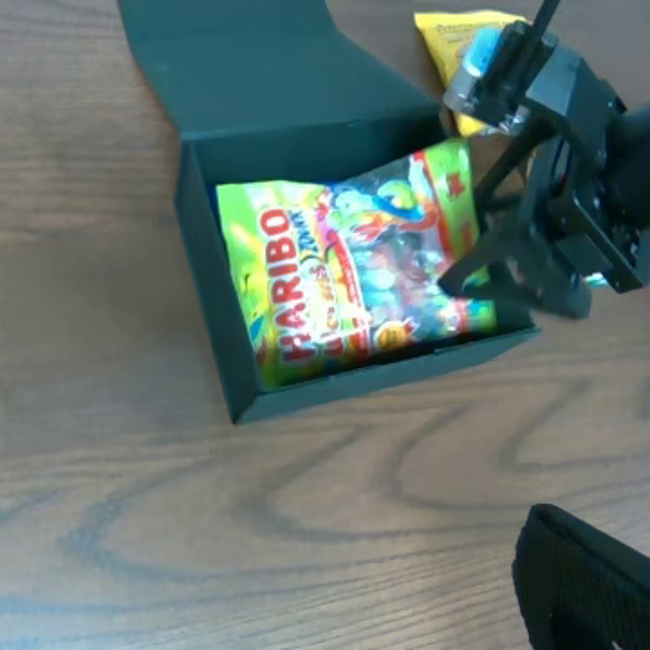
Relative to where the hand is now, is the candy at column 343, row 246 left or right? right
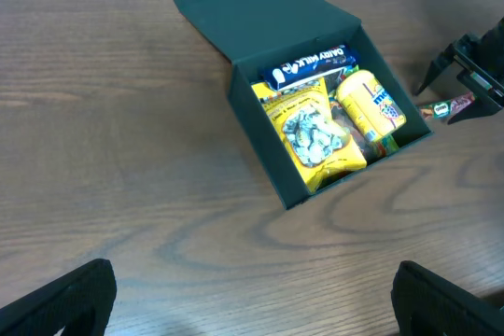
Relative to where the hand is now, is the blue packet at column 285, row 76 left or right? right
